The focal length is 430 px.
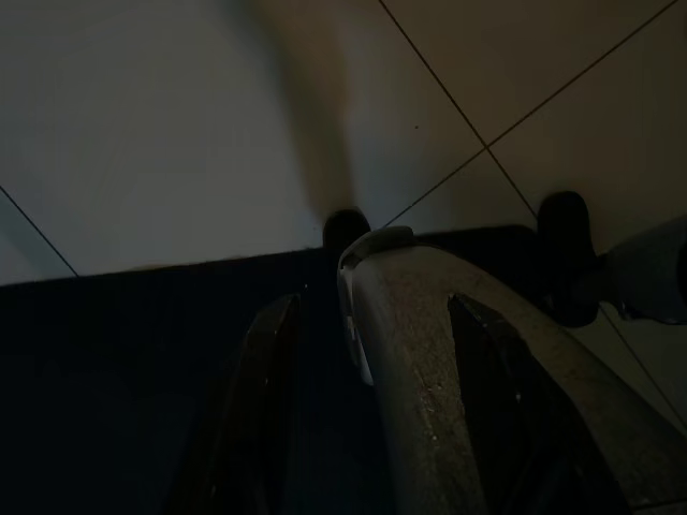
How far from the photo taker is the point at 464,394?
104 mm

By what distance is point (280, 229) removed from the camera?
1.919ft

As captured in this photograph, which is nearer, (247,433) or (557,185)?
(247,433)

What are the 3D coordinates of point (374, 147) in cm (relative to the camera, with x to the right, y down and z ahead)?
(4.0, -14.6, 57.0)

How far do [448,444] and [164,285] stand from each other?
0.542 m

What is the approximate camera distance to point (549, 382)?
7.9cm

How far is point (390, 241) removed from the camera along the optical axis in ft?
0.895

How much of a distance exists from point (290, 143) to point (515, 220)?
324 millimetres

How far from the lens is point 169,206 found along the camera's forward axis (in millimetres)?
577

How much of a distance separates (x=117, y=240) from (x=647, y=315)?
0.635 metres

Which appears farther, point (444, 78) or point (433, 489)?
point (444, 78)

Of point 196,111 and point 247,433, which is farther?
point 196,111

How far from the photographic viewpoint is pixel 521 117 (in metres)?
0.565

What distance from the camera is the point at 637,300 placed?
1.367 ft

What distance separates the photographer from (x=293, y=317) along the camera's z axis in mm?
101

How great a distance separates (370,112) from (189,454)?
546mm

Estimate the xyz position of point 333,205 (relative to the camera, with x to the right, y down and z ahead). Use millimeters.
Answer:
(-15, -71, 580)

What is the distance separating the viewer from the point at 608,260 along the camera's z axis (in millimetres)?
484

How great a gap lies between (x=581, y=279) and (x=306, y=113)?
1.344 ft

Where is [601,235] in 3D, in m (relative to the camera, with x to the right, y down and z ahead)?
(0.361, -0.032, 0.598)

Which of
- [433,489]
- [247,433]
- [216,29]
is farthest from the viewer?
[216,29]

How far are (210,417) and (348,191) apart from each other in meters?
0.522

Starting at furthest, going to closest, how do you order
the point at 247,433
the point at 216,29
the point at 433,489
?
the point at 216,29, the point at 433,489, the point at 247,433
